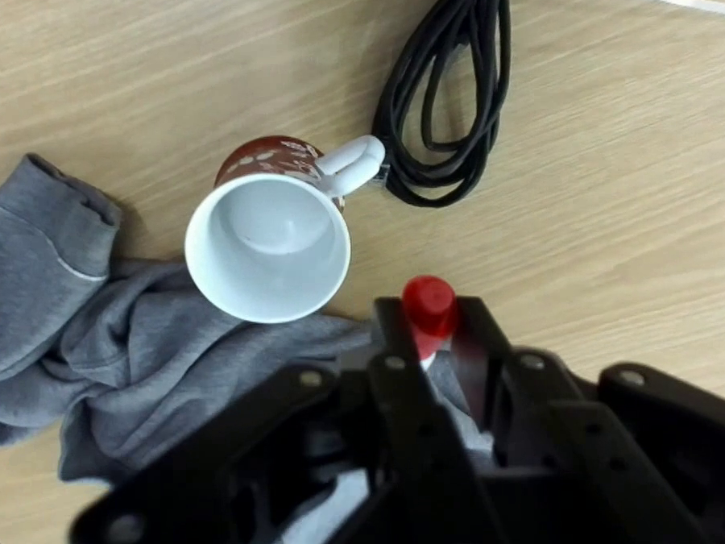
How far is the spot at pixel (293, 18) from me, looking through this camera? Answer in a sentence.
The distance from the camera to the spot at pixel (293, 18) is 364mm.
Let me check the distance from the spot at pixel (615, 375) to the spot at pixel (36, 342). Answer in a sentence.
The direct distance between the spot at pixel (615, 375) and the spot at pixel (36, 342) works out to 383mm.
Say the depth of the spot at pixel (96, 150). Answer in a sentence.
From where the picture was taken, the spot at pixel (96, 150) is about 390mm away.
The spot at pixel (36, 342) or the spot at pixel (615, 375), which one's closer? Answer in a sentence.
Of the spot at pixel (615, 375) and the spot at pixel (36, 342), the one in front from the camera's view is the spot at pixel (615, 375).
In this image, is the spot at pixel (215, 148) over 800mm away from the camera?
no
